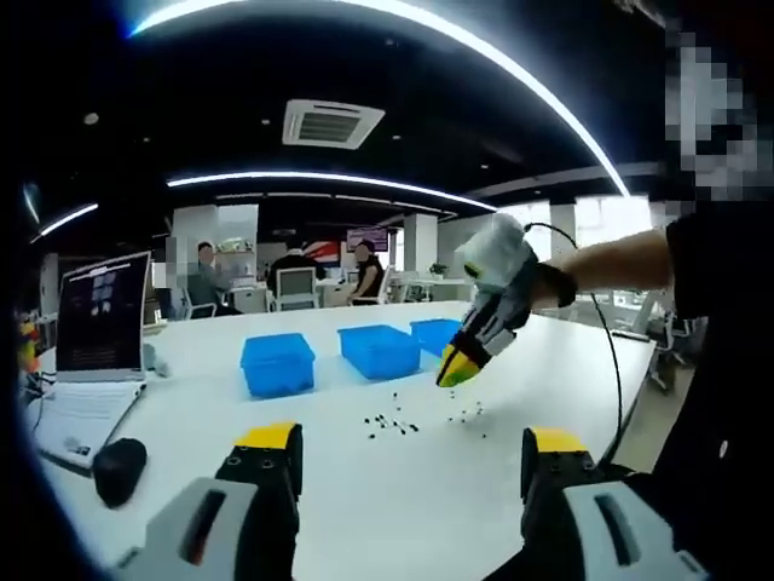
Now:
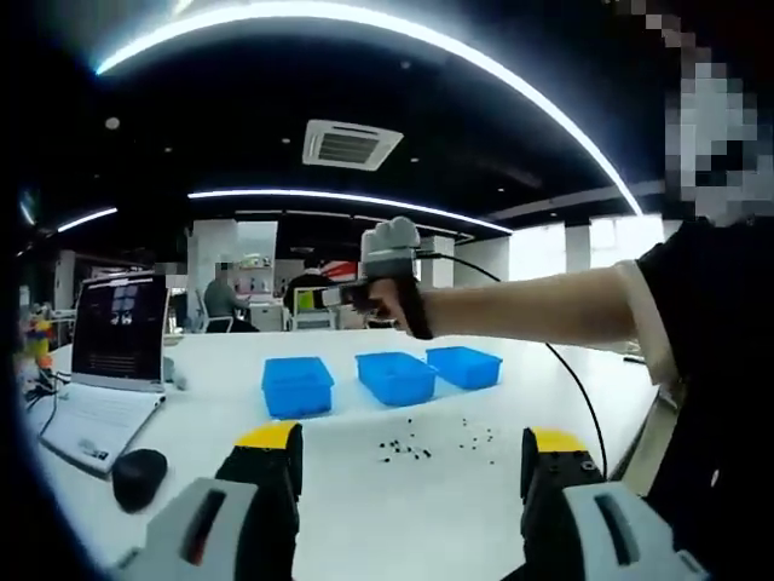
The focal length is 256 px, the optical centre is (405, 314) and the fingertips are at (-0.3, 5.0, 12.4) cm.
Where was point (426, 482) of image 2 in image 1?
[415, 460]
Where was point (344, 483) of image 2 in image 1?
[328, 463]
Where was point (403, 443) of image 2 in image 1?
[388, 418]
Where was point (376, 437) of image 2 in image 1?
[360, 412]
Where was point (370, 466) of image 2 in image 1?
[356, 443]
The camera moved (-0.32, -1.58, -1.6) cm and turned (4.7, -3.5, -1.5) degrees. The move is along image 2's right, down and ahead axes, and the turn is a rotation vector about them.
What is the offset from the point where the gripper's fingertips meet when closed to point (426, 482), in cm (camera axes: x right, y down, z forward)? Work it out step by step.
In image 1: (415, 460)
Lens distortion: too large to triangulate
Depth by eye: about 23.2 cm
Right of the camera: about 2.3 cm
Down from the camera: about 18.0 cm
Offset = (right, down, depth) - fingertips = (2.3, 18.0, 23.2) - (-0.3, 5.0, 12.4) = (2.6, 13.0, 10.8) cm
Is that point where the fingertips would close? no
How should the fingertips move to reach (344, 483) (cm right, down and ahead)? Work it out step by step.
In image 1: (328, 463)
Lens distortion: too large to triangulate
Depth by eye: about 22.2 cm
Right of the camera: about -6.5 cm
Down from the camera: about 17.8 cm
Offset = (right, down, depth) - fingertips = (-6.5, 17.8, 22.2) - (-0.3, 5.0, 12.4) = (-6.2, 12.8, 9.8) cm
Is that point where the fingertips would close? no
